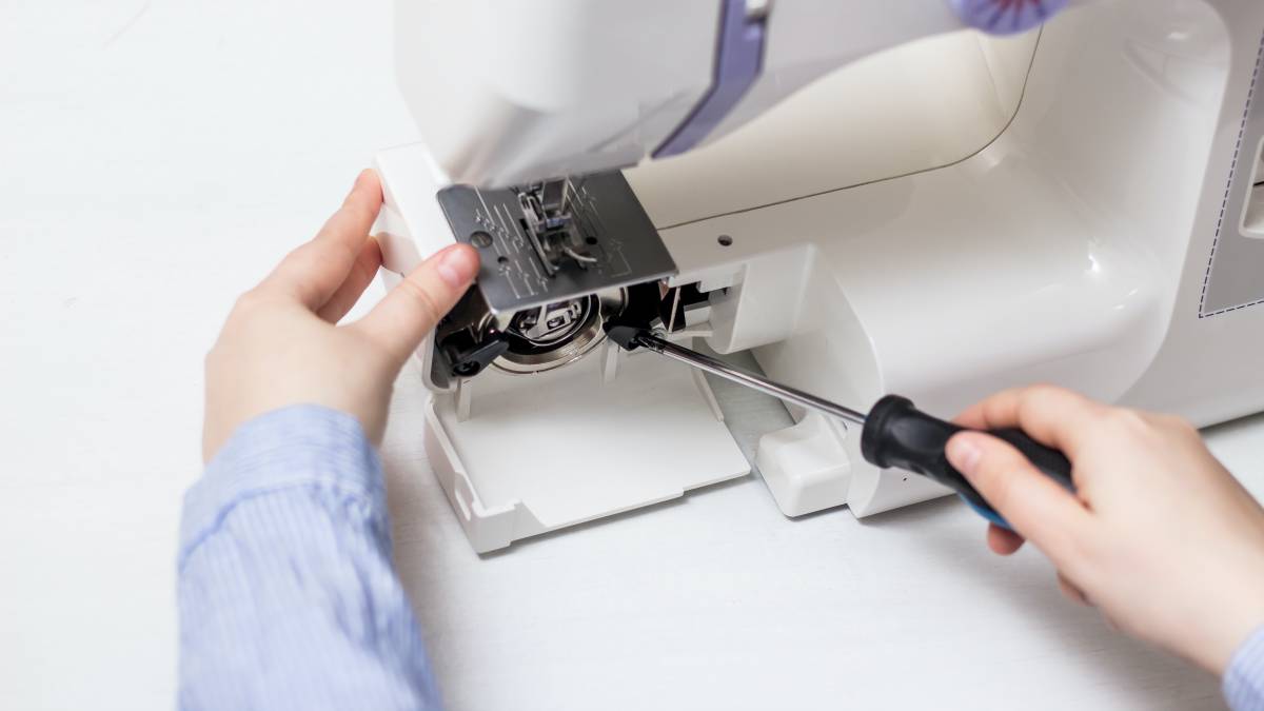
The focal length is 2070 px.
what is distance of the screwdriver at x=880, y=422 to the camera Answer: 35.8 in
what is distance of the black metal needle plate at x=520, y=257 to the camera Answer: 36.8 in
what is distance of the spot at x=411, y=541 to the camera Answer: 40.0 in
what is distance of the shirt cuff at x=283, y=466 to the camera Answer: 32.6 in
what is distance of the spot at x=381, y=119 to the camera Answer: 50.0 in
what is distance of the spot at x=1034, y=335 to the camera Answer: 39.3 in
